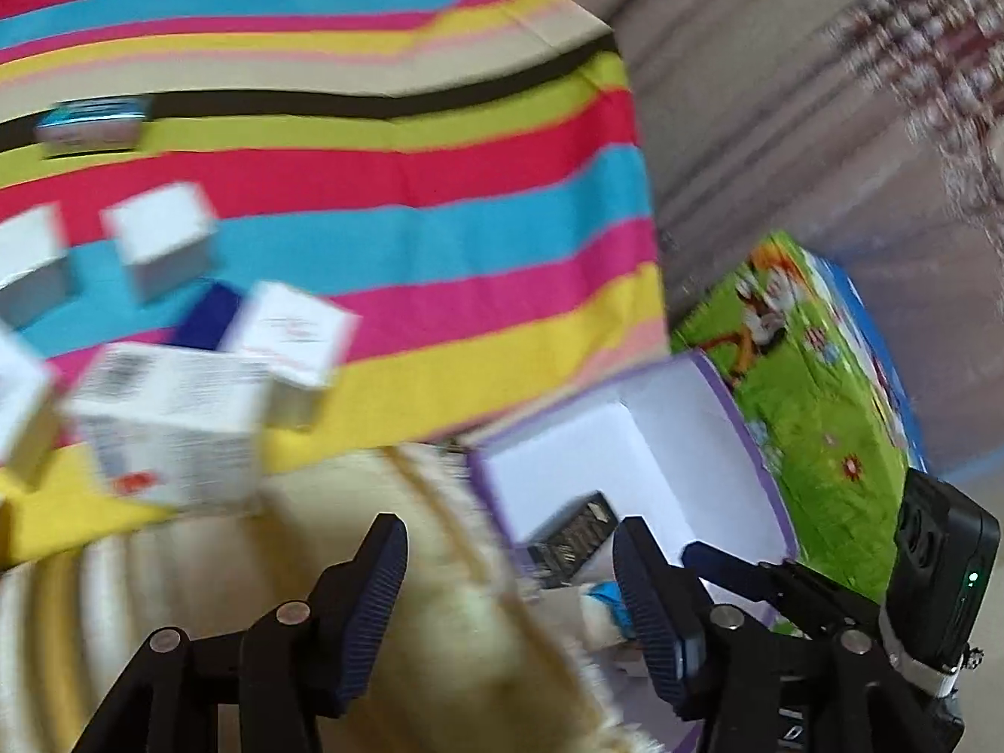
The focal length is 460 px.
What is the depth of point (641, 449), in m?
0.480
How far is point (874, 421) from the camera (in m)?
0.506
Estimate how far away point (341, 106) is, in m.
0.301
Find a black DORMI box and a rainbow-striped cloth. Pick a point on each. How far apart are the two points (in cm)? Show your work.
Black DORMI box: at (575, 531), depth ≈ 33.5 cm
Rainbow-striped cloth: at (404, 127), depth ≈ 32.5 cm
Difference across the image ≈ 34.9 cm
Depth difference = 33.5 − 32.5 = 1.0 cm
Distance = √(difference across the image² + depth difference²) = √(34.9² + 1.0²) = 34.9 cm
